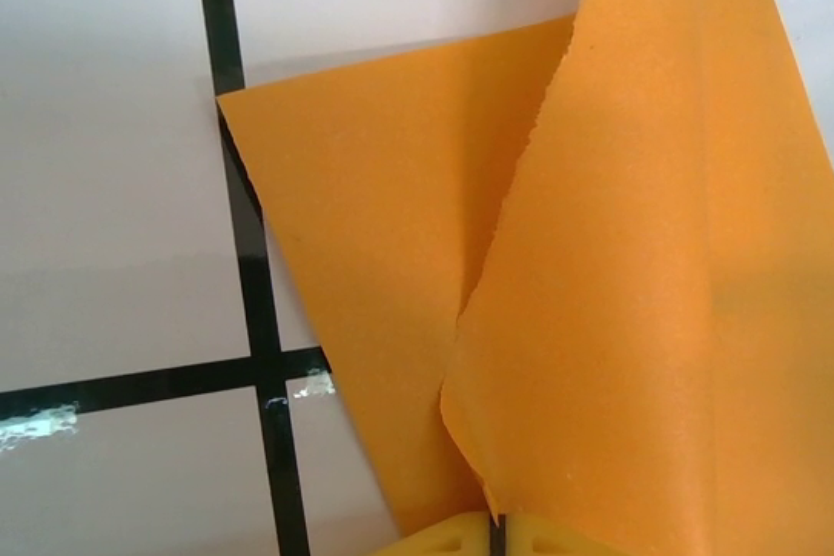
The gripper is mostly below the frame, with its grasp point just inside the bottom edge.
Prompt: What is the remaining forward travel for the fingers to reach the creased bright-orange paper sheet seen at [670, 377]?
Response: 0.8cm

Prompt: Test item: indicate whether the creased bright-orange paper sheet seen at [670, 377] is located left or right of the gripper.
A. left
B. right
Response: B.

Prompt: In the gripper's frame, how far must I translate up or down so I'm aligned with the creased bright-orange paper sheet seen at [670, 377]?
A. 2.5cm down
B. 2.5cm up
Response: B.

